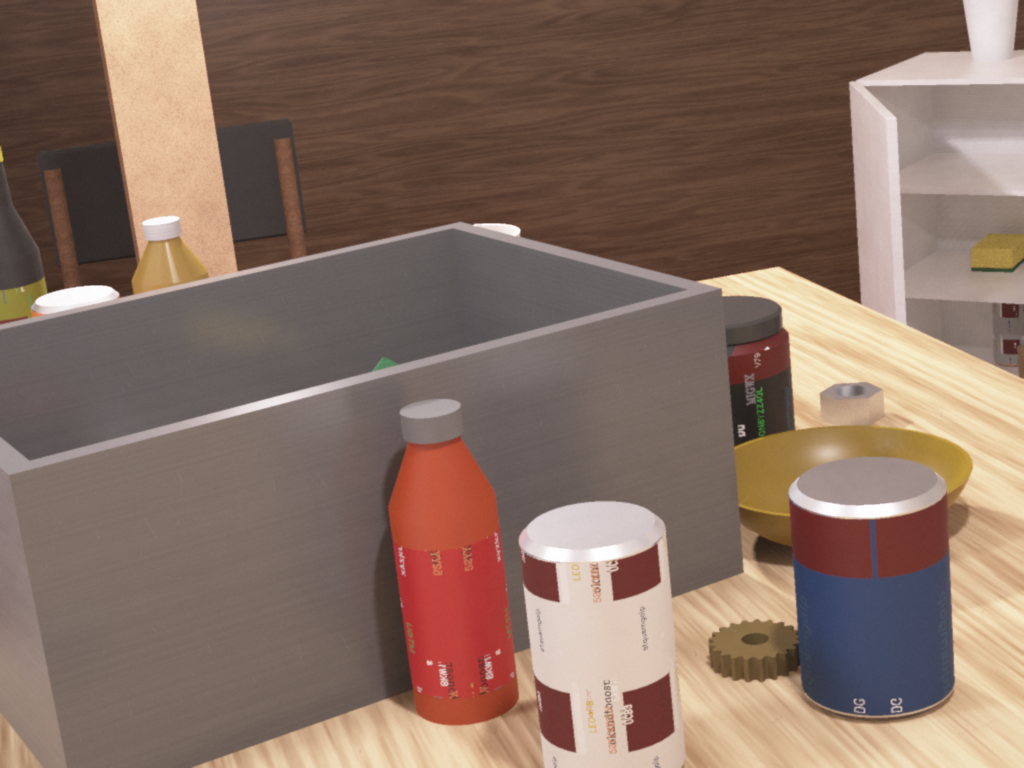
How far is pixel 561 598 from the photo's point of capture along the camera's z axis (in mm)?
801

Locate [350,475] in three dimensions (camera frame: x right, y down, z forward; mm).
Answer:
(-81, 46, 915)

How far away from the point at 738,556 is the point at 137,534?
1.189 ft

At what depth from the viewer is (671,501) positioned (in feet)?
3.351

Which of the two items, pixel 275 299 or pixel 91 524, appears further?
pixel 275 299

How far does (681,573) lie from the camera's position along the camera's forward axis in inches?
40.75

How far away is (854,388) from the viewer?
1.305 meters

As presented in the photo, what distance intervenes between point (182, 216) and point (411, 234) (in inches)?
47.66

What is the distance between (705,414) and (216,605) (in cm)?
29.7

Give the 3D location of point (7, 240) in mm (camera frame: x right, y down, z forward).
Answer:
(-405, -115, 1471)

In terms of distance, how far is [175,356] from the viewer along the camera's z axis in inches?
45.73

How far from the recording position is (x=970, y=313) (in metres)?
3.129

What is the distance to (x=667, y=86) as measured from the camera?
428.2cm

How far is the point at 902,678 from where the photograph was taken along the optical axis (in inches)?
33.89

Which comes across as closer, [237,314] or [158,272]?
[237,314]

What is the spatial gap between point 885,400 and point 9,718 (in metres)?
0.668
